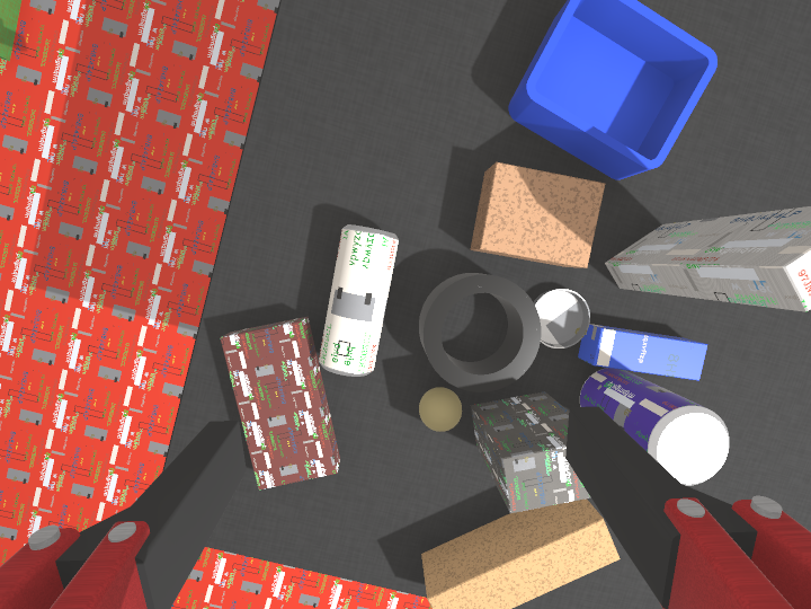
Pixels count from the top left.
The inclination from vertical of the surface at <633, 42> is 0 deg.
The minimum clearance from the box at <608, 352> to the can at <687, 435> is 4 mm.
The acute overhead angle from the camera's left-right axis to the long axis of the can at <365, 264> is 79 deg.
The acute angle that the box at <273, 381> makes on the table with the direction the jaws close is 81 deg.
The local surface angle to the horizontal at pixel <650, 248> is 90 deg.
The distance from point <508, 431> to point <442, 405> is 65 mm.
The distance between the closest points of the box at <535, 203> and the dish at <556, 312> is 22 mm.
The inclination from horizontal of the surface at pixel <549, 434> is 90 deg.
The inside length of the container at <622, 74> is 126 mm.
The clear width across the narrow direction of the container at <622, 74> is 98 mm.
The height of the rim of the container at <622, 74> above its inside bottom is 43 mm.
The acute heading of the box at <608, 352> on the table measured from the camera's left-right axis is 9 deg.
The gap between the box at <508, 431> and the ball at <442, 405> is 14 mm.
